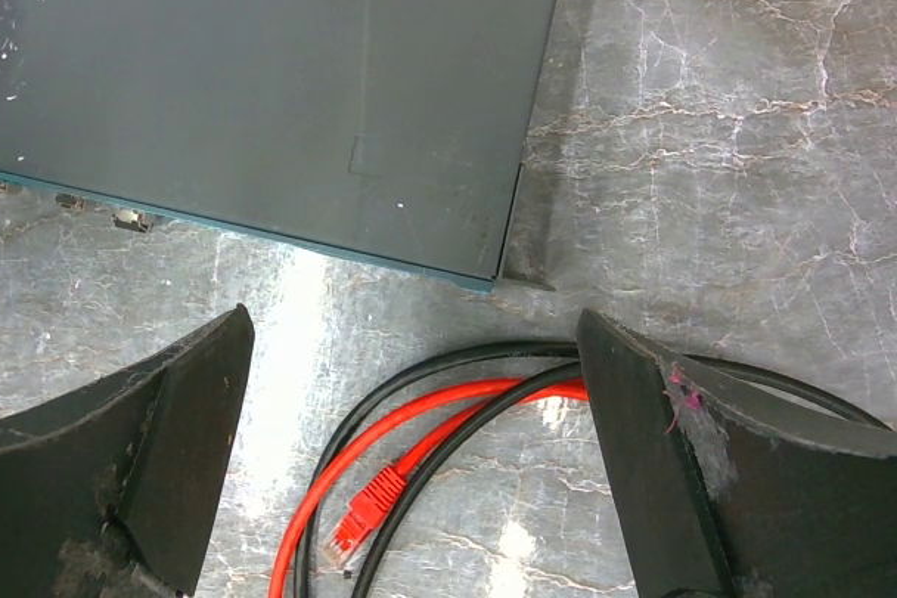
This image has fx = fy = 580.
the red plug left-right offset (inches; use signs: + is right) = -0.7
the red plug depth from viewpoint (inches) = 8.9
